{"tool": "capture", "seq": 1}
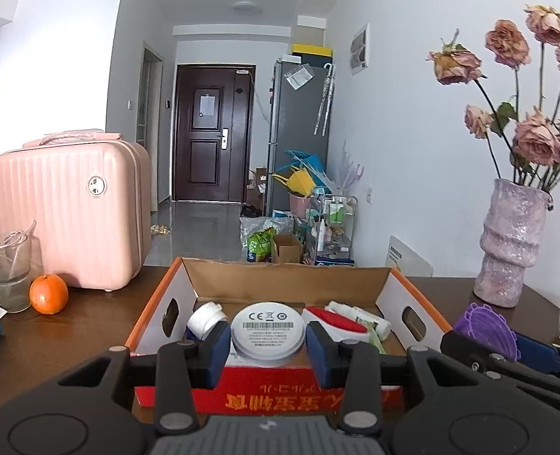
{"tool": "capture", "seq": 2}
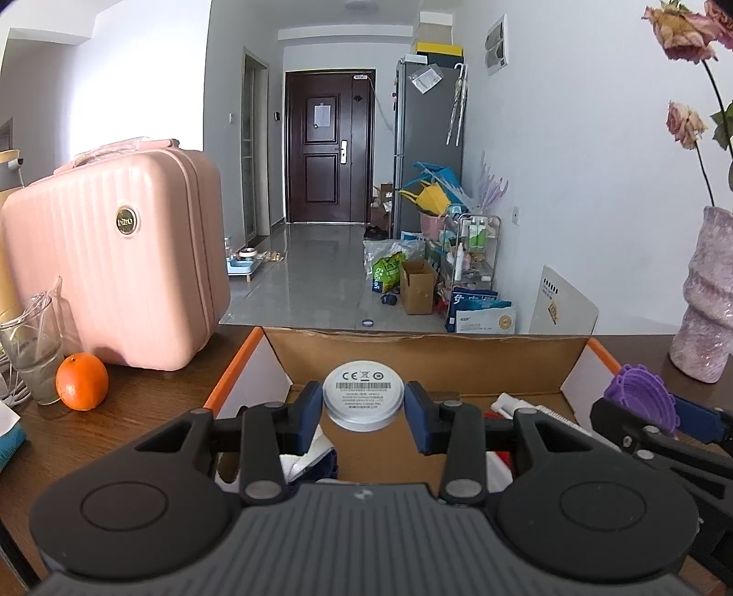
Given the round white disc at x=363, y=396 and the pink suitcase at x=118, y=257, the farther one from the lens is the pink suitcase.
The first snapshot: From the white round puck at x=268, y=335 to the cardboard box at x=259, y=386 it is 131 millimeters.
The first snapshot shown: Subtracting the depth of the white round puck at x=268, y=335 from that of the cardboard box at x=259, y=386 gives 101 millimeters.
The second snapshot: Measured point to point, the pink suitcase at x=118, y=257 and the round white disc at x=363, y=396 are 274 millimeters apart.
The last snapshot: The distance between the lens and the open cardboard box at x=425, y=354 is 304 millimeters.
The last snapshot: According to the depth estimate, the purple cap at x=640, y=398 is 141 millimeters from the camera.
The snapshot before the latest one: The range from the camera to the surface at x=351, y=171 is 2250 millimeters.
